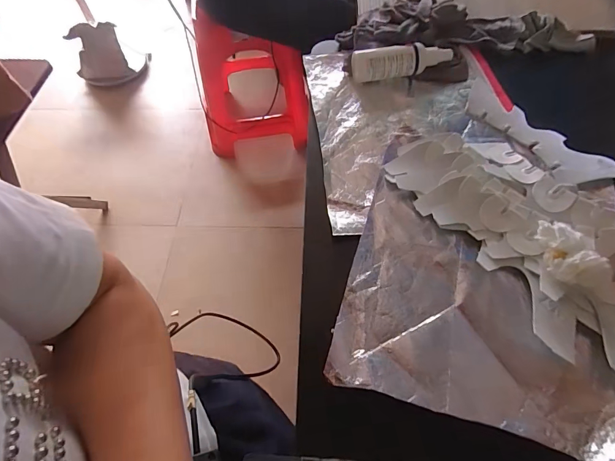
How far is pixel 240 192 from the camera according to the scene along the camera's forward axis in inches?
51.23

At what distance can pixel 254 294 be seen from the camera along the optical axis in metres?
1.120

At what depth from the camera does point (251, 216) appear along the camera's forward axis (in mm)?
1258

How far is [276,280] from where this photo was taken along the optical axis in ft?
3.734

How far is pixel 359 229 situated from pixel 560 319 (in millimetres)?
190

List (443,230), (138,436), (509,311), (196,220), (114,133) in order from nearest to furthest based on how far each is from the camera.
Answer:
(138,436) < (509,311) < (443,230) < (196,220) < (114,133)

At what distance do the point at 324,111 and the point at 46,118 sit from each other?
1.595m

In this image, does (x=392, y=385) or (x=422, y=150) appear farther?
(x=422, y=150)

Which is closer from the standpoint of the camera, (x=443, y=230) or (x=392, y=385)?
(x=392, y=385)

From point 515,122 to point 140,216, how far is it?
45.90 inches

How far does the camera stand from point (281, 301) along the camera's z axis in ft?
3.622

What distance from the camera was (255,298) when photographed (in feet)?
3.656

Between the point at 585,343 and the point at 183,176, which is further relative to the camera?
the point at 183,176

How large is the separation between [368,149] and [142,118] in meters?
1.328

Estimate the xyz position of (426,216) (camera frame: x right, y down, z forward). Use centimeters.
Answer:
(12.1, -1.5, 37.1)

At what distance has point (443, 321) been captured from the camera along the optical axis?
12.59 inches

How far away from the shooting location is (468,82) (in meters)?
0.482

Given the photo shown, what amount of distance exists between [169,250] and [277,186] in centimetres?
42.2

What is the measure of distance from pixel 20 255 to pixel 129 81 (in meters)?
1.702

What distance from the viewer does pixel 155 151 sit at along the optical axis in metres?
1.387

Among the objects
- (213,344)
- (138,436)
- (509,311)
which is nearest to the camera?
(138,436)

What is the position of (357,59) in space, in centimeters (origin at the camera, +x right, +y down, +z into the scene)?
(6.6, -22.3, 47.7)

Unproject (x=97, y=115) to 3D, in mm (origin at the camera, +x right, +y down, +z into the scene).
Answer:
(-887, -486, 1549)
